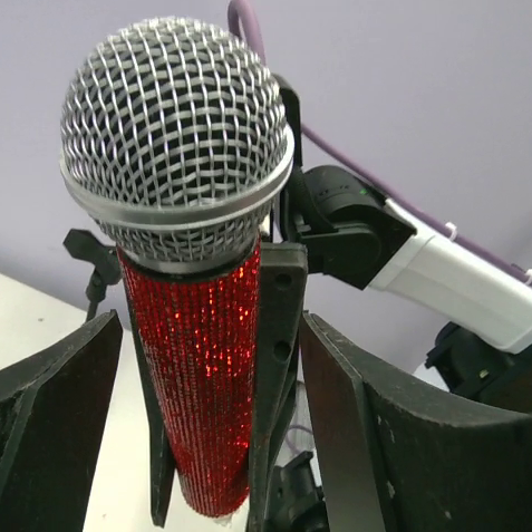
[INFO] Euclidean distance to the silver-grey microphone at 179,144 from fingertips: 7 centimetres.
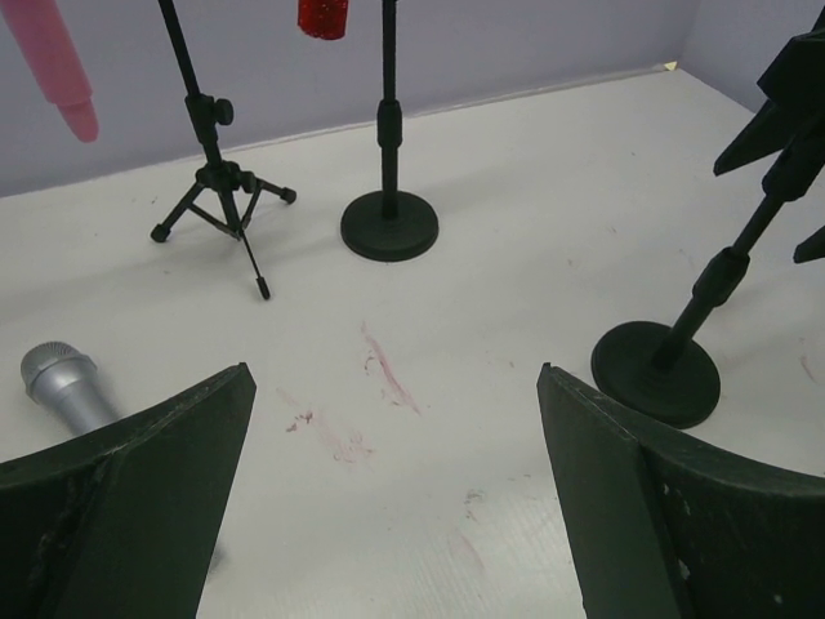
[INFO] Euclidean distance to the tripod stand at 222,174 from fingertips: 40 centimetres.
